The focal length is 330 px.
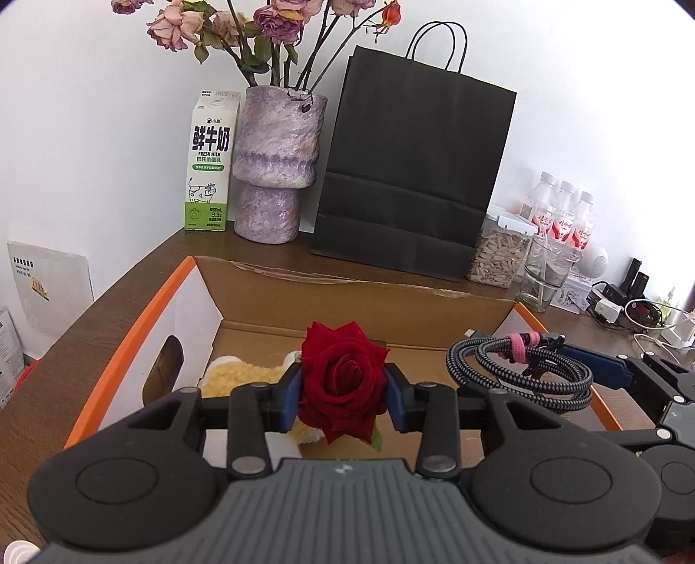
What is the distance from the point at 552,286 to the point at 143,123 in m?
0.815

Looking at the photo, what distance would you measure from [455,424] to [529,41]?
686 mm

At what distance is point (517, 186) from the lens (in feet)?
1.801

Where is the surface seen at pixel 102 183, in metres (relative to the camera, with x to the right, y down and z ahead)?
(-0.534, -0.236, 0.539)

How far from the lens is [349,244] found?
0.491 meters

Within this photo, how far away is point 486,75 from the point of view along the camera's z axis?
1.477 ft

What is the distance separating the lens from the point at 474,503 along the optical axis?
0.047 meters

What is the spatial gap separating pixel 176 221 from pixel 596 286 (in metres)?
0.974

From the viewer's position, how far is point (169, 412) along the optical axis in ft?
0.267

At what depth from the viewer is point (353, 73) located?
1.259 feet

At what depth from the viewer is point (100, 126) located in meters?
0.478

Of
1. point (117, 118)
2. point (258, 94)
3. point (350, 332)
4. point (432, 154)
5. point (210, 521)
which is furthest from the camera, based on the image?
point (117, 118)

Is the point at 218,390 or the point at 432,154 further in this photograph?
the point at 432,154

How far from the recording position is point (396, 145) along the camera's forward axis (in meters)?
0.430

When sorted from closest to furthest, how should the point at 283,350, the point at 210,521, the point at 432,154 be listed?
the point at 210,521 < the point at 283,350 < the point at 432,154

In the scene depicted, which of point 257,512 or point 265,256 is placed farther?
point 265,256

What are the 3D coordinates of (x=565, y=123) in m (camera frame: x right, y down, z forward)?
(0.444, -0.336, 0.477)

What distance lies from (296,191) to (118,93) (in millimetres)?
464

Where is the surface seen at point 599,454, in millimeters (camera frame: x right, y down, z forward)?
(58, 38, 50)

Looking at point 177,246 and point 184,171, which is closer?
point 177,246

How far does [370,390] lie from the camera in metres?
0.128

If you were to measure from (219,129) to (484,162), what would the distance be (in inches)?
15.84

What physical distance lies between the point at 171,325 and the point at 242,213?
321 mm
